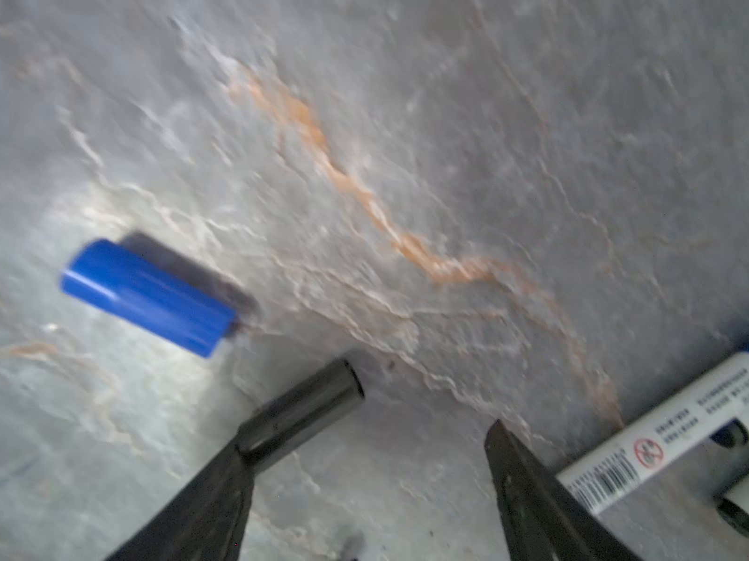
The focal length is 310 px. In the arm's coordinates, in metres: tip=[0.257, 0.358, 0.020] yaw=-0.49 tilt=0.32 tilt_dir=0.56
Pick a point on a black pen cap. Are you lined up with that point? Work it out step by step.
Black pen cap: pixel (308, 413)
Where the gripper would land: (366, 430)
Offset right in the image ~ -0.018 m
Offset up in the image ~ 0.012 m
Image right, in the arm's axes = (cos(yaw), sin(yaw)) = (cos(-0.49), sin(-0.49)) = (0.882, -0.471)
Image up, in the arm's axes = (-sin(yaw), cos(yaw)) = (0.471, 0.882)
Move = offset right * image right + offset up * image up = -0.018 * (0.882, -0.471) + 0.012 * (0.471, 0.882) = (-0.010, 0.019) m
New position = tip + move = (0.257, 0.358) + (-0.010, 0.019) = (0.247, 0.377) m
Length of the move = sqrt((-0.010)**2 + 0.019**2) = 0.021 m
Lined up (within 0.02 m)? 0.021 >= 0.02, so no
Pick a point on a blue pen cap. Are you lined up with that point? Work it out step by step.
Blue pen cap: pixel (147, 296)
Where the gripper would land: (366, 430)
Offset right in the image ~ -0.054 m
Offset up in the image ~ 0.047 m
Image right, in the arm's axes = (cos(yaw), sin(yaw)) = (cos(-0.49), sin(-0.49)) = (0.882, -0.471)
Image up, in the arm's axes = (-sin(yaw), cos(yaw)) = (0.471, 0.882)
Move = offset right * image right + offset up * image up = -0.054 * (0.882, -0.471) + 0.047 * (0.471, 0.882) = (-0.025, 0.067) m
New position = tip + move = (0.257, 0.358) + (-0.025, 0.067) = (0.232, 0.425) m
Length of the move = sqrt((-0.025)**2 + 0.067**2) = 0.072 m
Lined up (within 0.02 m)? 0.072 >= 0.02, so no
